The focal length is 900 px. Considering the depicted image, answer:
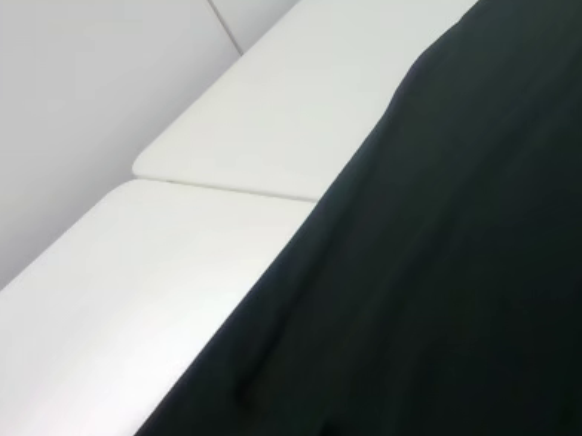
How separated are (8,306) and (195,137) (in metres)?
0.21

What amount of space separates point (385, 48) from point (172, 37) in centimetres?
23.0

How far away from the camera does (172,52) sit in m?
0.87

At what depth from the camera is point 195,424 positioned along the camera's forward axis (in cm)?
47.1

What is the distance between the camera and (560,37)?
0.60 m

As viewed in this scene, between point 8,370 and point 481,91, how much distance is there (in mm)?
375

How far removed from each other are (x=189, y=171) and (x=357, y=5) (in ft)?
0.77

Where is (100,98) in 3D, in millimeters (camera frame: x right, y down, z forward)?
(-171, -107, 831)

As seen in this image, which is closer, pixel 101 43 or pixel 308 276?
pixel 308 276

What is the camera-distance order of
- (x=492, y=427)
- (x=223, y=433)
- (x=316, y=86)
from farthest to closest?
1. (x=316, y=86)
2. (x=223, y=433)
3. (x=492, y=427)

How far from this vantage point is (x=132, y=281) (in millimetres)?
642

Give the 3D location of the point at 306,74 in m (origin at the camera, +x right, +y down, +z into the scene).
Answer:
(0.014, -0.121, 0.771)

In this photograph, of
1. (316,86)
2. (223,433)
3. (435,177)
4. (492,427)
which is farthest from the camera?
(316,86)

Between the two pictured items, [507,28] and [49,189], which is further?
[49,189]

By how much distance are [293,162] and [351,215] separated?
0.371 feet

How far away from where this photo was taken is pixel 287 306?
20.30 inches

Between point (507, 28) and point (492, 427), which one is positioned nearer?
point (492, 427)

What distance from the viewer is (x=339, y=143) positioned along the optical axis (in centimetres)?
64.8

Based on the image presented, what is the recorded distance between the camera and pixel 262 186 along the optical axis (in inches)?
25.78

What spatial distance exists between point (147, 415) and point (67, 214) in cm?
36.5

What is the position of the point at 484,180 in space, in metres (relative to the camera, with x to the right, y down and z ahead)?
(0.112, -0.022, 0.517)

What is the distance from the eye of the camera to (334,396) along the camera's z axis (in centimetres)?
43.7

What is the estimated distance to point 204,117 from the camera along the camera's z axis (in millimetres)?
814
